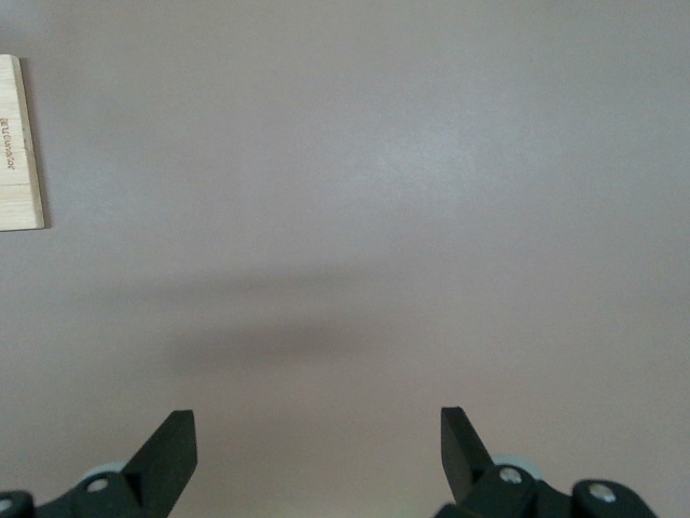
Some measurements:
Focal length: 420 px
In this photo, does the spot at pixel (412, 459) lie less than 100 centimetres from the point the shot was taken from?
Yes
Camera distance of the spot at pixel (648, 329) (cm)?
60
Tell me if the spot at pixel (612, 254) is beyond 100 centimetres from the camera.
No
